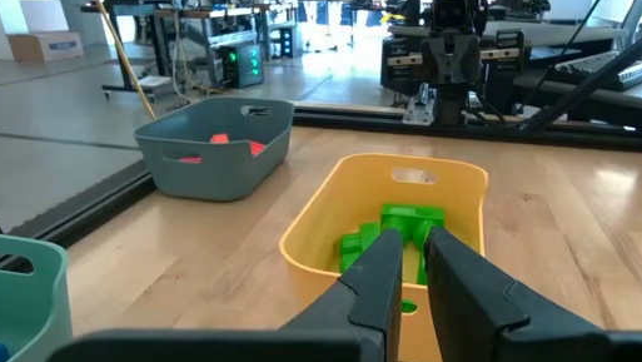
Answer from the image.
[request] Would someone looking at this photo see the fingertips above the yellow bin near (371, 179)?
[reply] no
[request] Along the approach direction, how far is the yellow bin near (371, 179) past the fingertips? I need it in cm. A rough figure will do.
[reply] 30 centimetres
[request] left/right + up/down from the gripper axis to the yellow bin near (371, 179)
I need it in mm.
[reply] left by 17 millimetres / down by 86 millimetres
